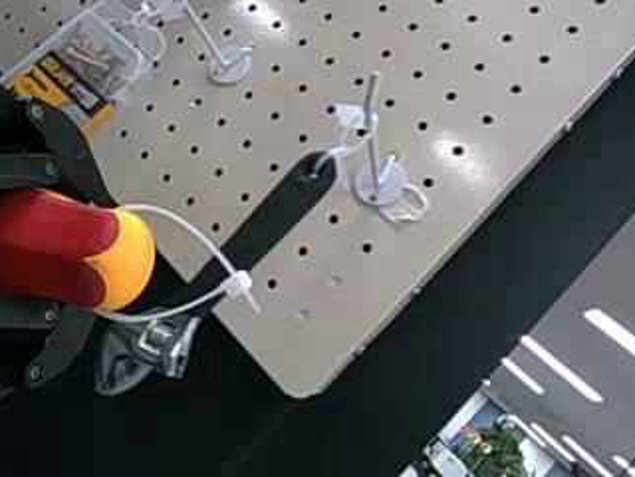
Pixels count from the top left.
Tell me the distance between the camera and the black-handled wrench seen at 278,209. Give it in centimetres. No need to be exact. Write numbers in words.
twenty centimetres
What distance is pixel 348,195 from the camera at in centimetres? No need to be exact. Write numbers in words.
twenty-nine centimetres
How far does pixel 153,366 lie from the point of view of this shot in centimetres? No need to be exact. Write numbers in words.
eighteen centimetres
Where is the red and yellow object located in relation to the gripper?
Between the gripper's dark fingers
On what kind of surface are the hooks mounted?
The hooks are mounted on a light-coloured board perforated with rows of small holes.
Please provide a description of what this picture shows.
The picture shows a pale pegboard with hooks from which a black-handled tool and a clear plastic package hang, with a red and yellow object between dark gripper fingers at the left edge.
